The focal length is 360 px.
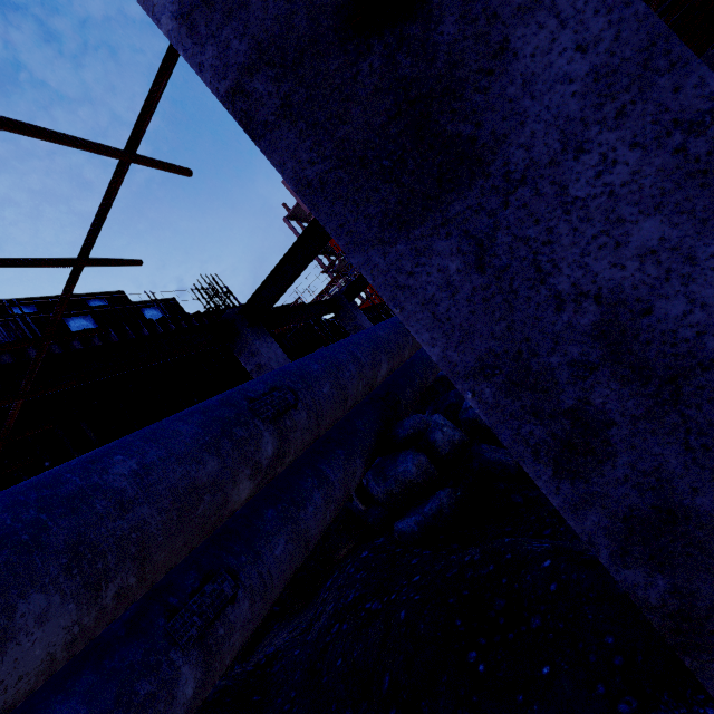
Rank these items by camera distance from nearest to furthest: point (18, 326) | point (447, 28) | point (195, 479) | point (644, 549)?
point (447, 28) → point (644, 549) → point (195, 479) → point (18, 326)

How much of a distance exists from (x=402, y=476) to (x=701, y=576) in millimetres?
3231

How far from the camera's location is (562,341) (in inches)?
26.8

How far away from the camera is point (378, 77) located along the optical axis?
700mm

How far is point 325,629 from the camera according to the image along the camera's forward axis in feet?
8.50

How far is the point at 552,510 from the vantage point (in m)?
2.91

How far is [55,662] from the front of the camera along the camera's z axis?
120 cm

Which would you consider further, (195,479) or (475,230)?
(195,479)

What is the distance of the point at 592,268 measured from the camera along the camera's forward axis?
2.08 ft

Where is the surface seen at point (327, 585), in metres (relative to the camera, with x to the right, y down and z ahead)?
(-0.27, 2.11, 3.30)

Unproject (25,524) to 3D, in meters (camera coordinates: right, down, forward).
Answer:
(-1.14, 0.57, 1.22)

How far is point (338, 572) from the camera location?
3.29 m

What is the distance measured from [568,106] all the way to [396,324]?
444cm

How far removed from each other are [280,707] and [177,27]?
10.5 ft

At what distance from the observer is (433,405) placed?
19.0ft

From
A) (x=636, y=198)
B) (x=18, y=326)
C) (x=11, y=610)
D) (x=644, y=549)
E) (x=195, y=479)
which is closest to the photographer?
(x=636, y=198)

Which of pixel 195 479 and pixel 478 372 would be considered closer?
pixel 478 372

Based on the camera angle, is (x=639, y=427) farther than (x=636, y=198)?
Yes

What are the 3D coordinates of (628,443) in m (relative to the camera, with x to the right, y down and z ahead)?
(0.52, 0.16, 0.68)

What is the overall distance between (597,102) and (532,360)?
1.45ft

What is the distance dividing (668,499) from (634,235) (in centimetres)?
49

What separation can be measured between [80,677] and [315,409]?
5.70 feet

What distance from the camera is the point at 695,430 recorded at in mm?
631
